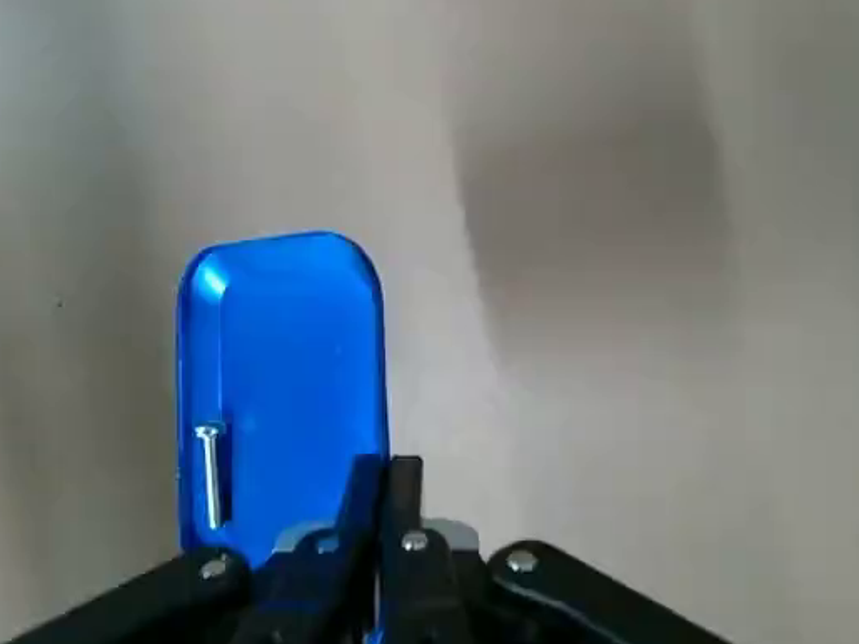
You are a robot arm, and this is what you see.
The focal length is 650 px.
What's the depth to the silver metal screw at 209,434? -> 169 mm.
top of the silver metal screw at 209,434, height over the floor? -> 139 mm.
